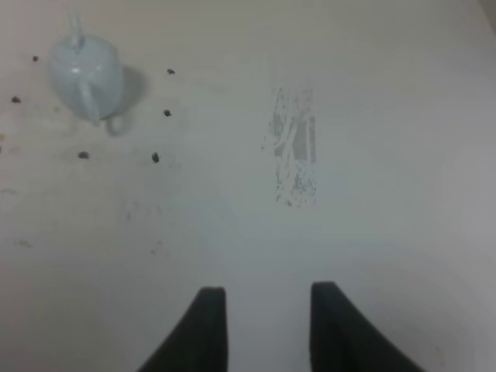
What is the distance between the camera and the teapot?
~44.5 cm

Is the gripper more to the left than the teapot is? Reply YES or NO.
NO

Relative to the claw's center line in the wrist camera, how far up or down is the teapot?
up by 0.5 cm

